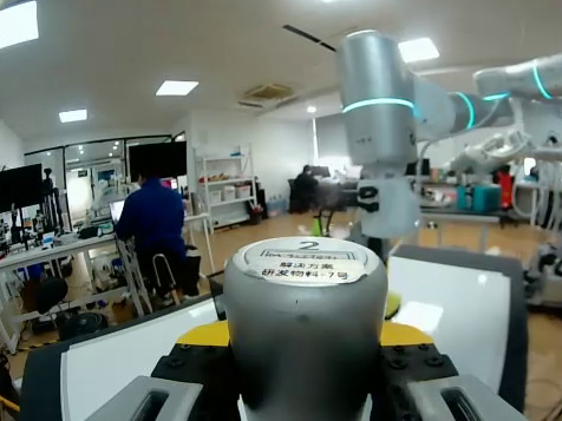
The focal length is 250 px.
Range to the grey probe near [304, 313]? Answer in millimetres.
I'd estimate 64mm.
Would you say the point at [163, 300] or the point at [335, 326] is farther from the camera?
The point at [163, 300], it's more distant.
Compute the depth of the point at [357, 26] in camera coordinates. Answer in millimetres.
2110mm.
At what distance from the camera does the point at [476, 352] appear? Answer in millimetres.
Roughly 251mm from the viewpoint.
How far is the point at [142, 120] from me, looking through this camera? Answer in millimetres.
Approximately 4768mm.
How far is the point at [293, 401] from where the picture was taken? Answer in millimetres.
About 67mm.
